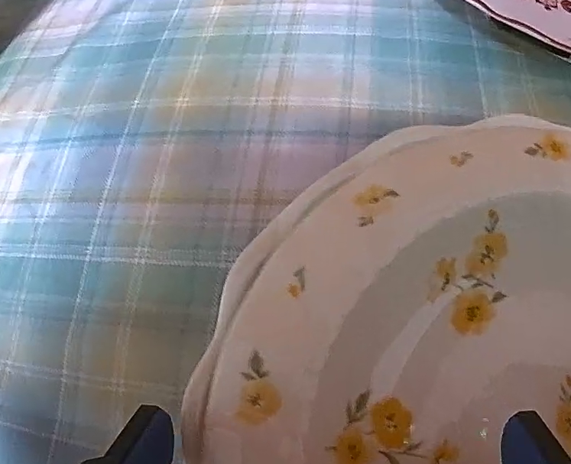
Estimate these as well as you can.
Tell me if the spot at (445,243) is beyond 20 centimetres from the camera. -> no
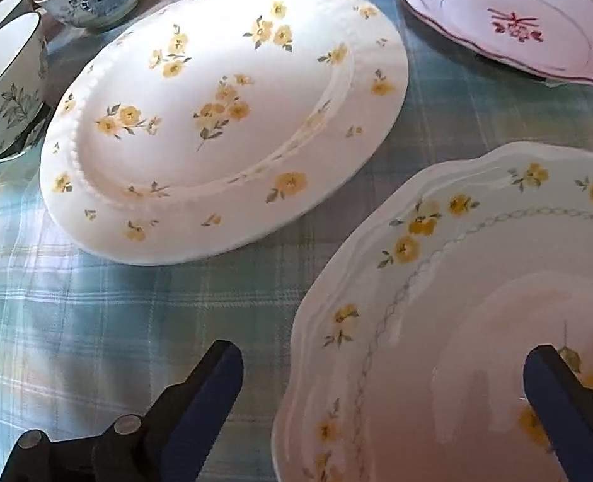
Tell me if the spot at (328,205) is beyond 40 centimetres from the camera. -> no
